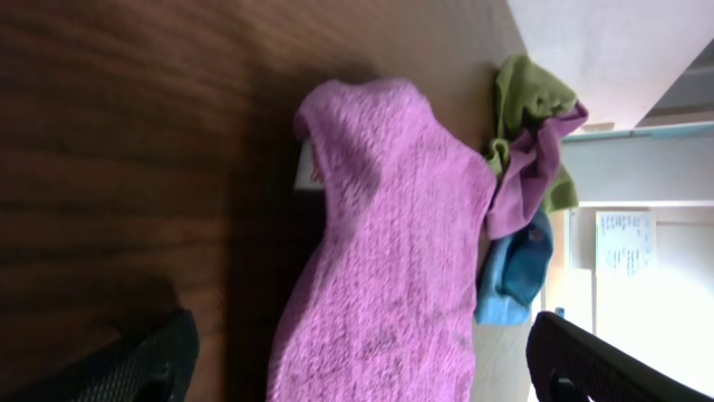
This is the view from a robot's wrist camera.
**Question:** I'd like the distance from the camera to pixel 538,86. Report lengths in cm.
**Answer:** 48.1 cm or so.

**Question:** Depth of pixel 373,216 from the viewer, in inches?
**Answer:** About 7.4 in from the camera.

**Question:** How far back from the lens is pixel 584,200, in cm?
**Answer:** Maybe 292.0 cm.

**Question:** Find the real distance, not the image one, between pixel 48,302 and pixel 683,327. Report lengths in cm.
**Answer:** Around 396.7 cm.

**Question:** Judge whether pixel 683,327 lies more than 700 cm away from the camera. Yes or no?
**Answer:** No

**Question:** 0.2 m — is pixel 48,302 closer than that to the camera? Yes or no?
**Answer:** Yes

